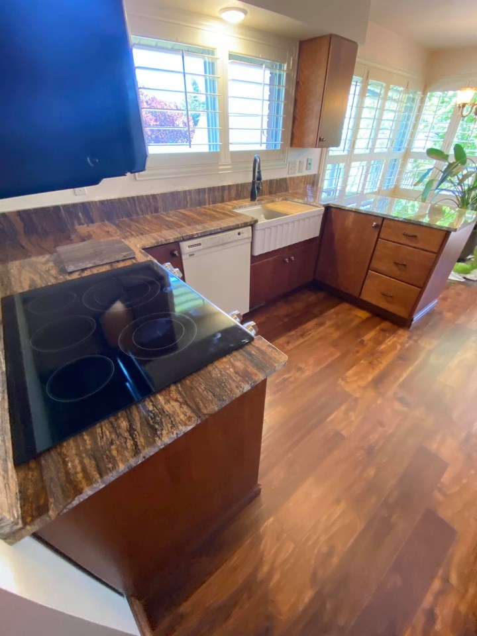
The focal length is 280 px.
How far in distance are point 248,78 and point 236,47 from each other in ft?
0.72

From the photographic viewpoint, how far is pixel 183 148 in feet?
6.50

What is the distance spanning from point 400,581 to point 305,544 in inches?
13.9

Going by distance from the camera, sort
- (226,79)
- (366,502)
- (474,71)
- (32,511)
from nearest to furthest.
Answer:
(32,511) → (366,502) → (226,79) → (474,71)

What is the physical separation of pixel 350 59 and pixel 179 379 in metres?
2.82

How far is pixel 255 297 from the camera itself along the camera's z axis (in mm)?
2316

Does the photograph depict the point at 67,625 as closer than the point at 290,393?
Yes

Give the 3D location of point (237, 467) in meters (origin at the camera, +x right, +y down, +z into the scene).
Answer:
(0.00, 0.53, 1.00)

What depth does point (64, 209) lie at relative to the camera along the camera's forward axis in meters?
1.67

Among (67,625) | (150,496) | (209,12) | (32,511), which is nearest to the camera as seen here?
(32,511)

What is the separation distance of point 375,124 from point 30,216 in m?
3.94

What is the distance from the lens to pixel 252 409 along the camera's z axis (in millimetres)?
871

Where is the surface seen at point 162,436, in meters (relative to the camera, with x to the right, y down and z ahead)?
(-0.15, 0.23, 0.54)

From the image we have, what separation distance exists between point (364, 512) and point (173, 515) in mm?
880

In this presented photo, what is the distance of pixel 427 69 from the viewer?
12.5 ft

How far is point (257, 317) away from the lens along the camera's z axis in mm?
2430

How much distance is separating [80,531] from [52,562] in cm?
7

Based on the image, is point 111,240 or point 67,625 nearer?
point 67,625

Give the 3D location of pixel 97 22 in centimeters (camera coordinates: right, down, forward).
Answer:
(-32, -66, 63)

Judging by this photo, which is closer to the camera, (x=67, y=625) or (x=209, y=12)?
(x=67, y=625)

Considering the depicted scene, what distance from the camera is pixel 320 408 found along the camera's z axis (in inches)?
65.7

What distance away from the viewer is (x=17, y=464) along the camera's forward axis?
0.49 metres

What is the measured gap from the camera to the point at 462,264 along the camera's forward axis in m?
2.82
